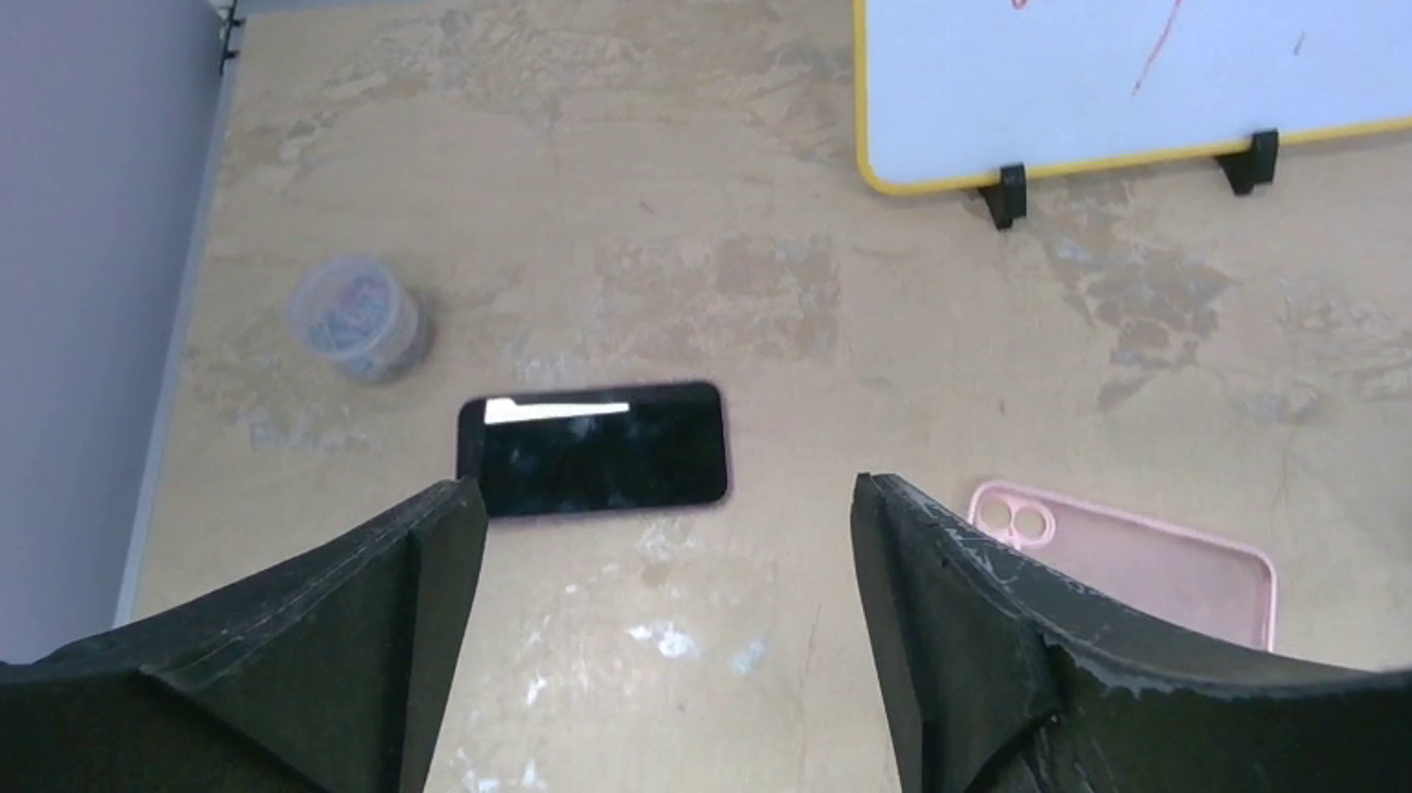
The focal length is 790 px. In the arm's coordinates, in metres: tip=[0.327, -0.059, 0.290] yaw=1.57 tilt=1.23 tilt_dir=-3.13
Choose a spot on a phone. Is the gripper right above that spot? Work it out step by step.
Phone: pixel (593, 448)
Where the gripper would land: (716, 621)
Offset right in the picture ≈ -0.065 m
Offset up in the picture ≈ 0.088 m
Picture right, in the arm's axes = (cos(yaw), sin(yaw)) = (cos(1.57), sin(1.57)) = (0.001, 1.000)
Picture up, in the arm's axes = (-sin(yaw), cos(yaw)) = (-1.000, 0.001)
Move = offset right * picture right + offset up * picture up = -0.065 * (0.001, 1.000) + 0.088 * (-1.000, 0.001) = (-0.088, -0.065) m
Target = tip + move = (0.327, -0.059) + (-0.088, -0.065) = (0.239, -0.124) m
Distance to move = sqrt((-0.088)^2 + (-0.065)^2) = 0.109 m
Lined up (within 0.02 m)? 0.109 >= 0.02, so no
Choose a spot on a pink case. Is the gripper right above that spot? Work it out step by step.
Pink case: pixel (1199, 580)
Where the gripper would land: (716, 621)
Offset right in the picture ≈ 0.245 m
Offset up in the picture ≈ 0.017 m
Picture right, in the arm's axes = (cos(yaw), sin(yaw)) = (cos(1.57), sin(1.57)) = (0.001, 1.000)
Picture up, in the arm's axes = (-sin(yaw), cos(yaw)) = (-1.000, 0.001)
Move = offset right * picture right + offset up * picture up = 0.245 * (0.001, 1.000) + 0.017 * (-1.000, 0.001) = (-0.017, 0.245) m
Target = tip + move = (0.327, -0.059) + (-0.017, 0.245) = (0.310, 0.186) m
Distance to move = sqrt((-0.017)^2 + 0.245^2) = 0.246 m
Lined up (within 0.02 m)? 0.246 >= 0.02, so no
